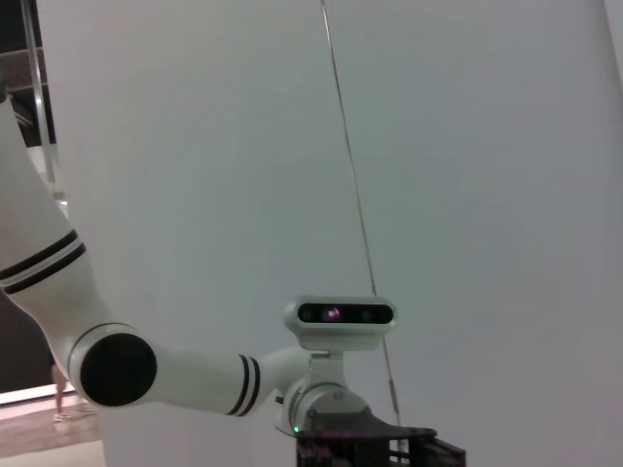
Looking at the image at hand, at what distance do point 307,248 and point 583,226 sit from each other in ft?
1.219

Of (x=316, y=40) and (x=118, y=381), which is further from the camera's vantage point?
(x=316, y=40)

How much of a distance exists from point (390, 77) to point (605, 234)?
14.11 inches

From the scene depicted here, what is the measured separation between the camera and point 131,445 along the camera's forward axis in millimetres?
790

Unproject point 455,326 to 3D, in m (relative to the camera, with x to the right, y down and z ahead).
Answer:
(0.184, 0.123, 0.794)

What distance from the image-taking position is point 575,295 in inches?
31.13

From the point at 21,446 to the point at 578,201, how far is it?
3.723 meters

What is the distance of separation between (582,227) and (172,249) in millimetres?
553

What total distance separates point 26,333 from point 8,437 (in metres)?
0.679

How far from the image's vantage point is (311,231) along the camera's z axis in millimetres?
804

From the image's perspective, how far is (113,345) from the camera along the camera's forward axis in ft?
1.585

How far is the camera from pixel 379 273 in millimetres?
800

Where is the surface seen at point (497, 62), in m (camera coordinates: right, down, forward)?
(0.246, -0.236, 0.814)

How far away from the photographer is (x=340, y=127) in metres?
0.811

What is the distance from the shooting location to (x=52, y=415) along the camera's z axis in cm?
361.6

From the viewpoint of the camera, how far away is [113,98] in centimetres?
82.0

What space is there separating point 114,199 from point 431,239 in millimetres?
437

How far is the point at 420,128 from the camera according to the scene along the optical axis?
2.656 feet

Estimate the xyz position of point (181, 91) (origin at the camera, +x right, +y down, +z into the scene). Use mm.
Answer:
(-189, -198, 820)

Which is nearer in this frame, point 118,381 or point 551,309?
point 118,381
